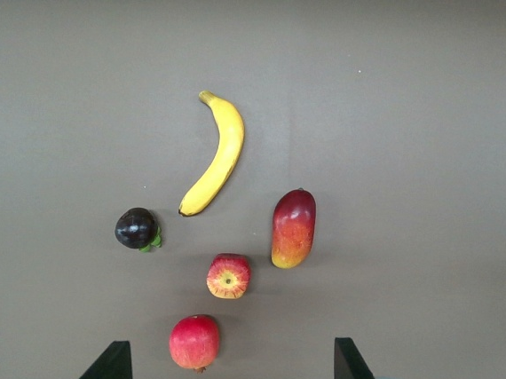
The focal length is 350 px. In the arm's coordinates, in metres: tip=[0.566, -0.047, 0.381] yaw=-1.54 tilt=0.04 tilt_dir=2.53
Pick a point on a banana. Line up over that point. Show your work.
Banana: at (209, 184)
Where the gripper would land: (256, 227)
Offset right in the picture ≈ -0.066 m
Offset up in the picture ≈ 0.070 m
Picture right, in the arm's axes = (cos(yaw), sin(yaw)) = (cos(-1.54), sin(-1.54)) = (0.031, -1.000)
Picture up, in the arm's axes = (-sin(yaw), cos(yaw)) = (1.000, 0.031)
Move = offset right × picture right + offset up × picture up = -0.066 × (0.031, -1.000) + 0.070 × (1.000, 0.031) = (0.068, 0.068) m
Target = tip + move = (0.566, -0.047) + (0.068, 0.068) = (0.634, 0.021) m
Distance to move = √(0.068² + 0.068²) = 0.096 m
Lined up to begin with (within 0.02 m)? 0.096 ≥ 0.02, so no
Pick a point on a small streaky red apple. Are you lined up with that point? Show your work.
Small streaky red apple: at (229, 271)
Where the gripper would land: (256, 227)
Offset right in the picture ≈ -0.038 m
Offset up in the picture ≈ -0.054 m
Picture right, in the arm's axes = (cos(yaw), sin(yaw)) = (cos(-1.54), sin(-1.54)) = (0.031, -1.000)
Picture up, in the arm's axes = (-sin(yaw), cos(yaw)) = (1.000, 0.031)
Move = offset right × picture right + offset up × picture up = -0.038 × (0.031, -1.000) + (-0.054) × (1.000, 0.031) = (-0.055, 0.036) m
Target = tip + move = (0.566, -0.047) + (-0.055, 0.036) = (0.511, -0.011) m
Distance to move = √((-0.055)² + 0.036²) = 0.066 m
Lined up (within 0.02 m)? 0.066 ≥ 0.02, so no
